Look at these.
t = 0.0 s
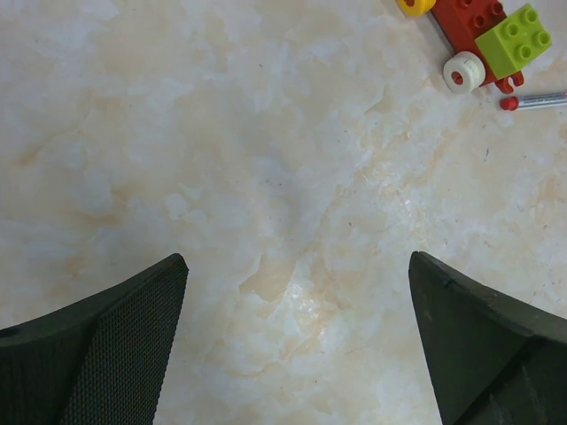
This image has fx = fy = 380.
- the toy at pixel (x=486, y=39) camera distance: 10 in
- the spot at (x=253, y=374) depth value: 10 in
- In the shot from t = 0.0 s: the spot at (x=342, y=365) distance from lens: 11 in
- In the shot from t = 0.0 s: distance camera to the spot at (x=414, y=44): 11 in
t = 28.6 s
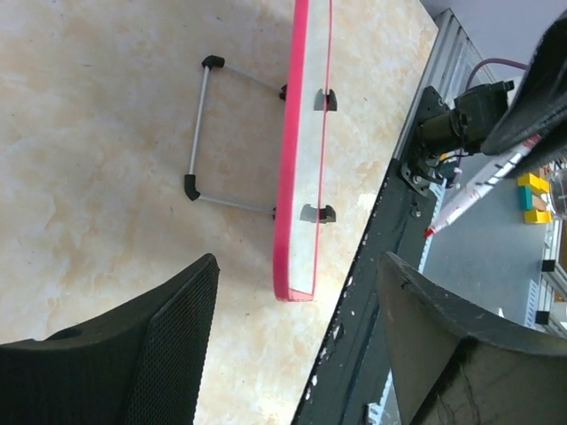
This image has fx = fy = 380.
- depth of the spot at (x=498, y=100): 19 in
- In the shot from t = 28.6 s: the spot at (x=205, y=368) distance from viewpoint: 14 in
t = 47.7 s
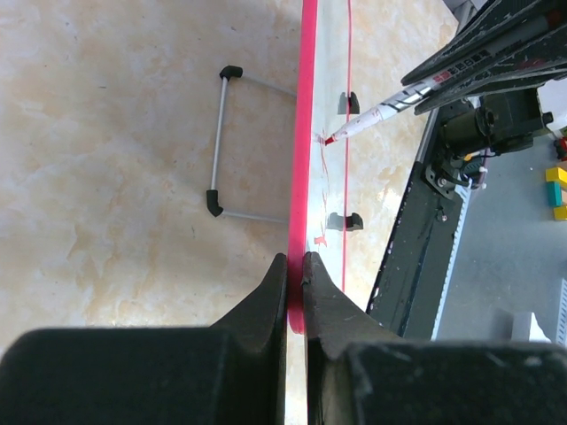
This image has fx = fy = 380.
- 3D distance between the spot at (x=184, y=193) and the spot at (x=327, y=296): 11 in
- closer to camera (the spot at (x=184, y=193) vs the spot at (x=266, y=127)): the spot at (x=184, y=193)
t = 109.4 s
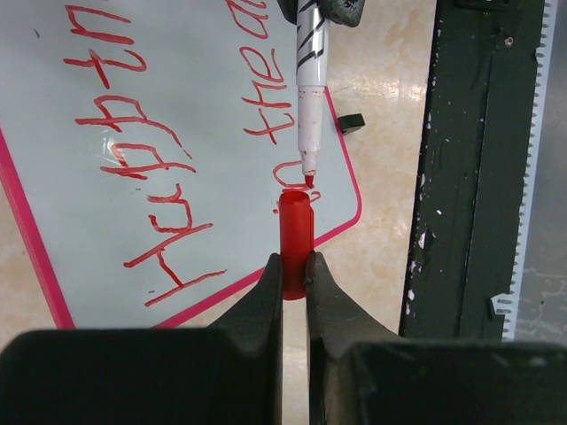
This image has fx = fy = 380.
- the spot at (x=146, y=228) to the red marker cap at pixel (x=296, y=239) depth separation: 3 in
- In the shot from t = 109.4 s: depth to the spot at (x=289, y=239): 5 in
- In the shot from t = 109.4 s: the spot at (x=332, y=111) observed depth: 15 in
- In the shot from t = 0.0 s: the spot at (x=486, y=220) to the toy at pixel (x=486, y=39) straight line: 5 in
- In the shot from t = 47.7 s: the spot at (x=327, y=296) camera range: 4 in
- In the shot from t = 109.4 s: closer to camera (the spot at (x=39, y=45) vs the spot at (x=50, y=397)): the spot at (x=50, y=397)
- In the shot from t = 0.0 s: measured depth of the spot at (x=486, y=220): 11 in
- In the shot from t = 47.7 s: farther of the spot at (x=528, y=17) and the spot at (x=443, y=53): the spot at (x=443, y=53)
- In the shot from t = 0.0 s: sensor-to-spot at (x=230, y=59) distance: 10 in
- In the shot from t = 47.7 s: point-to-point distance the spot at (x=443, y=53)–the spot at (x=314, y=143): 3 in
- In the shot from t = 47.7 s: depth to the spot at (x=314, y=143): 6 in
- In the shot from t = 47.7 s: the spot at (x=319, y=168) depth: 7 in
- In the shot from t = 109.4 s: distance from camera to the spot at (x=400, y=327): 3 in
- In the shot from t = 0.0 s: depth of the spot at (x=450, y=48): 11 in
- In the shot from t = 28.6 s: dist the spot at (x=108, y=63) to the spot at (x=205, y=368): 12 in
